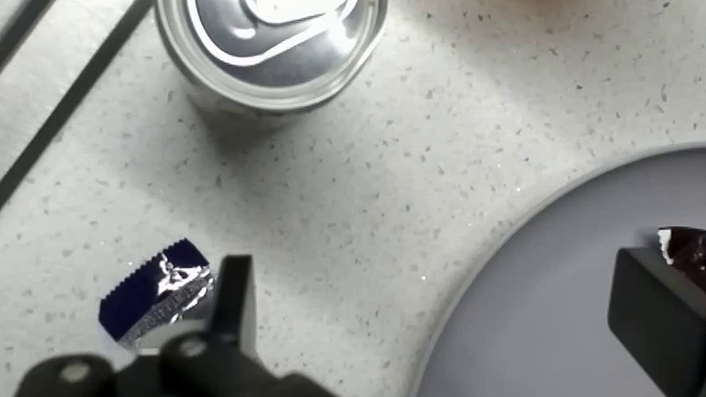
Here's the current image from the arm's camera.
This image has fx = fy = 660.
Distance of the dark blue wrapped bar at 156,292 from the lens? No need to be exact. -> 24 cm
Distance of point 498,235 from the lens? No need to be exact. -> 28 cm
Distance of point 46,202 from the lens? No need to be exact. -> 24 cm
